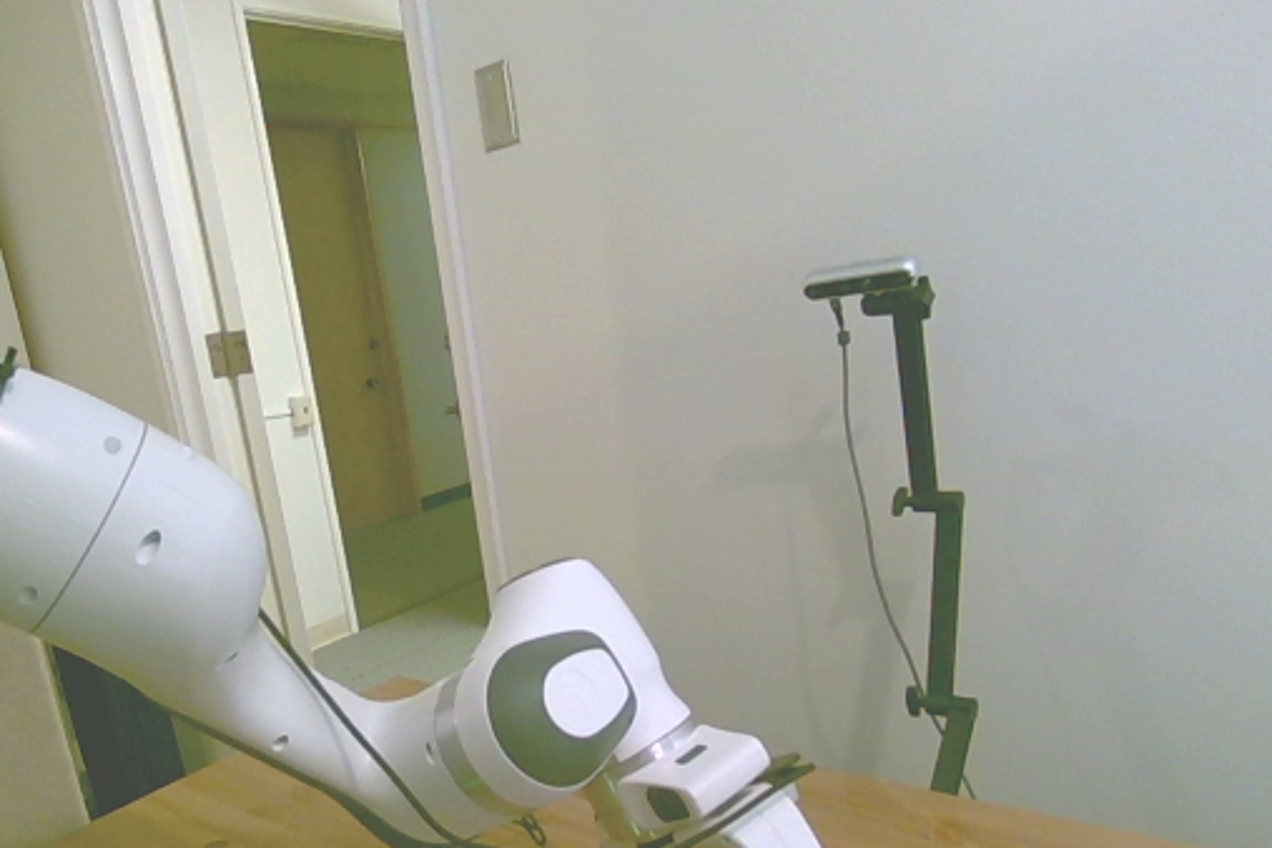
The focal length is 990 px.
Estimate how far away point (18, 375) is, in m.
0.418
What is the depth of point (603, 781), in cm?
61.1
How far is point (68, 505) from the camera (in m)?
0.405
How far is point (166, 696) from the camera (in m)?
0.492
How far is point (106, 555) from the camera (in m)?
0.410
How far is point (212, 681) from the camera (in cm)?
48.4
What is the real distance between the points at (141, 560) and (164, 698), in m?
0.109
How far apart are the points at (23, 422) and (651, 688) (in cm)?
37.8
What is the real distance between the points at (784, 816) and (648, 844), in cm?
9.9
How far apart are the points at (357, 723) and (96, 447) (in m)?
0.245
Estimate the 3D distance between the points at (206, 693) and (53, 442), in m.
0.148
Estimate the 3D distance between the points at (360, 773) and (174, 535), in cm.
22.0
